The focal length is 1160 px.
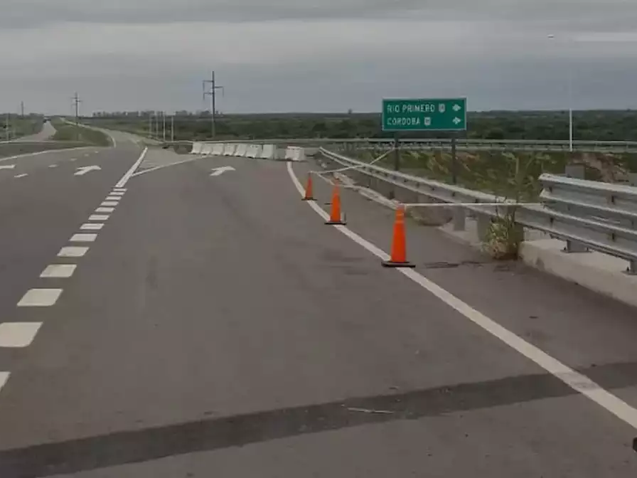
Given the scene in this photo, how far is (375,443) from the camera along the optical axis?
6566 mm

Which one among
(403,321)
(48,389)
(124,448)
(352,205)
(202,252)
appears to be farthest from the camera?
(352,205)

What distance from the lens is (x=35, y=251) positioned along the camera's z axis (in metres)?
16.5

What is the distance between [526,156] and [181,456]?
128 ft

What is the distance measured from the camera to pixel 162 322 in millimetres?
10638

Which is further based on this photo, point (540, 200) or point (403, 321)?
point (540, 200)

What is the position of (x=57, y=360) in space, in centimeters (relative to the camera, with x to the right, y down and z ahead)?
(-200, 93, 884)

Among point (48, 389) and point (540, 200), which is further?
point (540, 200)

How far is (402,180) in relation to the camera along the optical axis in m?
25.2

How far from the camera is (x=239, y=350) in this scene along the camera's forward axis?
9.32 m

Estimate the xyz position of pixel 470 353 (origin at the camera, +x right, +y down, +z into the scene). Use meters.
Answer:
(1.21, 0.91, 9.21)

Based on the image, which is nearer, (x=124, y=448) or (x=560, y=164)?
(x=124, y=448)

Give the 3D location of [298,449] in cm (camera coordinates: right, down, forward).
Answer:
(-11, 117, 643)

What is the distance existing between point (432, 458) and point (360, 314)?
4968 millimetres

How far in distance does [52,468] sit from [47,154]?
216 feet

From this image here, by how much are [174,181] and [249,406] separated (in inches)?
1230

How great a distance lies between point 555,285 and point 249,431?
23.2ft

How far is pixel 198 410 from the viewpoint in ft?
24.0

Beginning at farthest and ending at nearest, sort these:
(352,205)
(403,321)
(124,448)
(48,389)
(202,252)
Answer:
(352,205) > (202,252) > (403,321) > (48,389) > (124,448)

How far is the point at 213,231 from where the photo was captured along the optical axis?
2008 centimetres

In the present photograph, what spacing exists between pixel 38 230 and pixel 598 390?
13.8 meters

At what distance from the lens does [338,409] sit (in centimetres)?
736

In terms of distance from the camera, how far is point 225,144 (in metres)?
79.3
